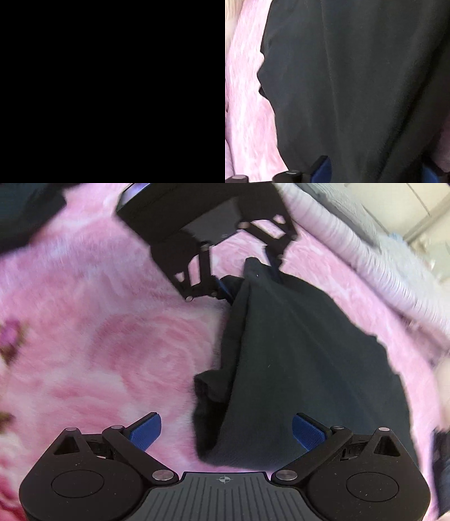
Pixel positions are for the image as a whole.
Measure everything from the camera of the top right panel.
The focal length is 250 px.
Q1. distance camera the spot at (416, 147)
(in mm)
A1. 120 mm

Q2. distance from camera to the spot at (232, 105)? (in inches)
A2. 34.6 in

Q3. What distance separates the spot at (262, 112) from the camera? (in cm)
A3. 47.3 cm

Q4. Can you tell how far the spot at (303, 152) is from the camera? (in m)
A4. 0.247 m

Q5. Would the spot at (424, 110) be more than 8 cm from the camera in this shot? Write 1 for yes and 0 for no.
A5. 1

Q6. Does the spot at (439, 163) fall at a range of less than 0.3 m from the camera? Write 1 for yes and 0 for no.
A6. 1

